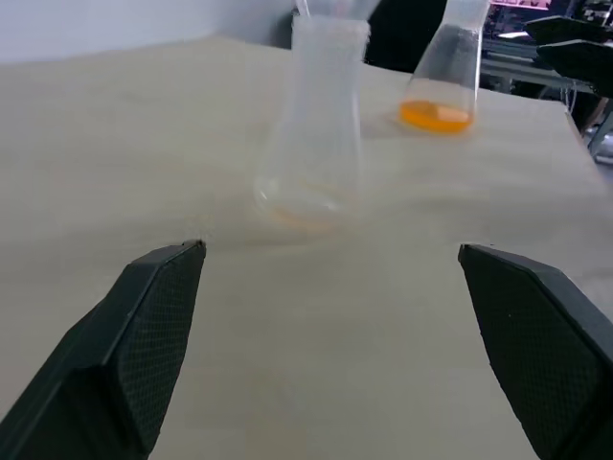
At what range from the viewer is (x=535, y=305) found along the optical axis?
71 mm

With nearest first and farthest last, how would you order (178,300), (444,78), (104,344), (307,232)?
(104,344)
(178,300)
(307,232)
(444,78)

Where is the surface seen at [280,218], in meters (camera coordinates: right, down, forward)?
(-0.018, -0.009, 0.261)

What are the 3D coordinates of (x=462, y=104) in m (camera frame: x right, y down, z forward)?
(0.169, -0.138, 0.409)

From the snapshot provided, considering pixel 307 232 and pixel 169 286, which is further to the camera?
pixel 307 232

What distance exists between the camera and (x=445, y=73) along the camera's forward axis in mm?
392

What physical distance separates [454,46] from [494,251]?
0.358 m

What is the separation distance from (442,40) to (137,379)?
42.1cm

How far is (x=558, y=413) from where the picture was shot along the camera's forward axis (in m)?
0.065

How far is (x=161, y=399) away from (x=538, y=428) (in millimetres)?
71

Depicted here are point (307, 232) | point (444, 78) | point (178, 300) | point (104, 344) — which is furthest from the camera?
point (444, 78)

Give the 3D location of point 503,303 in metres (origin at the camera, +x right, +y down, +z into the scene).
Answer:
(0.043, 0.016, 0.082)

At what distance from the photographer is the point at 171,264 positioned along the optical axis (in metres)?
0.079

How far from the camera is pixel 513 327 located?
7.8cm

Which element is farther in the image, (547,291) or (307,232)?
(307,232)

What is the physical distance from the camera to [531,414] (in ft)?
0.234

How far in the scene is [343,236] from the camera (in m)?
0.251

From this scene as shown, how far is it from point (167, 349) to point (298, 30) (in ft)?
0.580

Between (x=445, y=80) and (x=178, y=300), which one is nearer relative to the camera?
(x=178, y=300)

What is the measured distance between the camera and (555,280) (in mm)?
73

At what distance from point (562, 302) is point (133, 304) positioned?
0.075m

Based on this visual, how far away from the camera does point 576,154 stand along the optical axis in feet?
1.462
